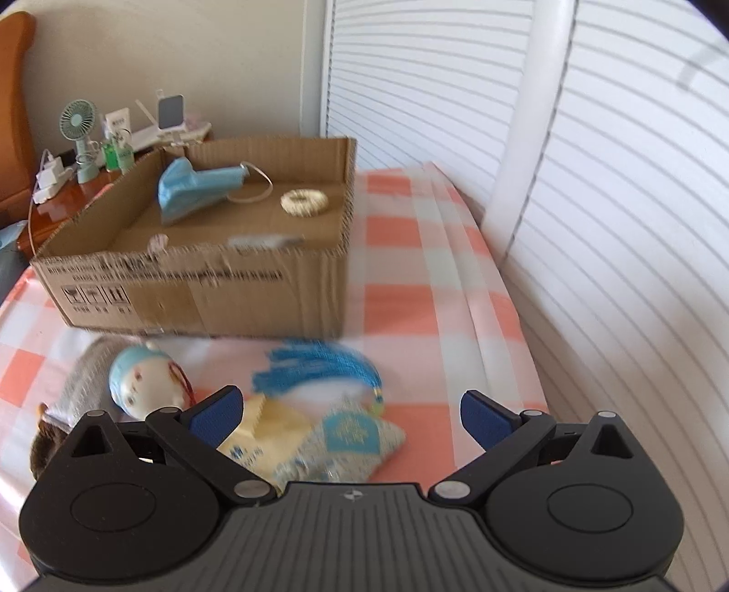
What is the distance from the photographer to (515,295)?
14.26 inches

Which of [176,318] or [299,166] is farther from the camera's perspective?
[299,166]

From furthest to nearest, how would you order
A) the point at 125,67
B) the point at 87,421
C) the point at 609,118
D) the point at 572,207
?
the point at 125,67 → the point at 572,207 → the point at 609,118 → the point at 87,421

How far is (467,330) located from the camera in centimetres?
25.1

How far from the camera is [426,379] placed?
0.22 metres

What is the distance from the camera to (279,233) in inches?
12.15

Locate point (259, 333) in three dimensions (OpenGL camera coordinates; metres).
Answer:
(-0.064, -0.014, -0.228)

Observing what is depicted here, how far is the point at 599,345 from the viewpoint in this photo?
260 mm

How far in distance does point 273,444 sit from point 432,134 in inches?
19.61

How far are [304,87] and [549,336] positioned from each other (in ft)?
3.06

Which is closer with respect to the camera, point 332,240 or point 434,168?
point 332,240

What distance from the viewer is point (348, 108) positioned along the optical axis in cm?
74.1

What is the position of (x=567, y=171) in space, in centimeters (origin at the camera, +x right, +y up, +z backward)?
(19.9, 13.1, -25.0)

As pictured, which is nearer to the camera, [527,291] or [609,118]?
[609,118]

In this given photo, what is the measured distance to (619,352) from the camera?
0.24 m

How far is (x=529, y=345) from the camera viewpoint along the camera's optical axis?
0.36 metres

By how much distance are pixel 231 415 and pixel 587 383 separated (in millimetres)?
330

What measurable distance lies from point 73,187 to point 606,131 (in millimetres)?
980

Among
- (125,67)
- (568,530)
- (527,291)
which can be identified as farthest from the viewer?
(125,67)

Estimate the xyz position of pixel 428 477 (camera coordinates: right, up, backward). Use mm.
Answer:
(43, -92, -170)

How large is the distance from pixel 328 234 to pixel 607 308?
10.58 inches

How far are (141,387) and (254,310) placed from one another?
0.286ft

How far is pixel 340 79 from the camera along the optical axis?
0.74 m
